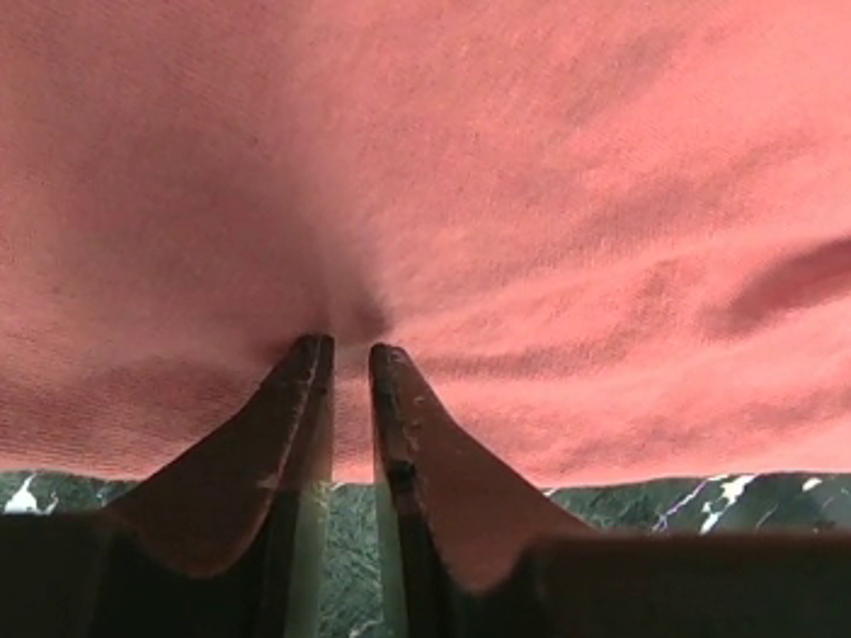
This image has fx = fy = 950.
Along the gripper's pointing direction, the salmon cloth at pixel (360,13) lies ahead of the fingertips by 14 mm.
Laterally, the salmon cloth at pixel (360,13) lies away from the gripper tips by 2 mm to the right.
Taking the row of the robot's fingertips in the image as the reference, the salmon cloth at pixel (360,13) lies above it.
